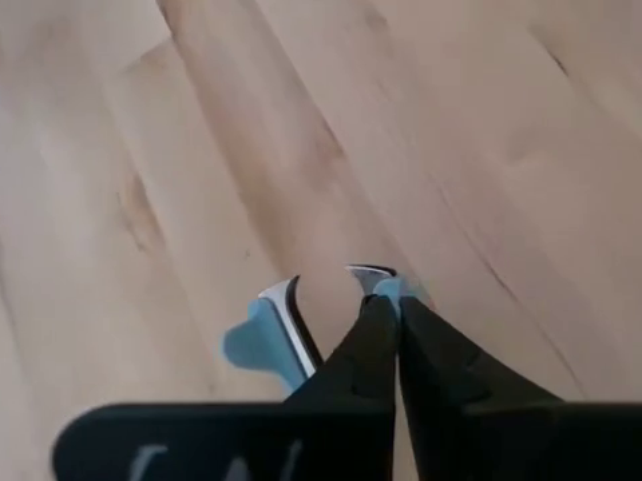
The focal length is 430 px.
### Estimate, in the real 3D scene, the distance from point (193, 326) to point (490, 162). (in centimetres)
about 14.3 centimetres

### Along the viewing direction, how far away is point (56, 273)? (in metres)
about 0.222 metres

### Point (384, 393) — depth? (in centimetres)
about 6.1 centimetres

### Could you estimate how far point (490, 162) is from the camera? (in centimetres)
about 16.7 centimetres

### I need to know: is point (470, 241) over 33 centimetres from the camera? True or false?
false

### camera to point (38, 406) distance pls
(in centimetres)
about 20.9 centimetres

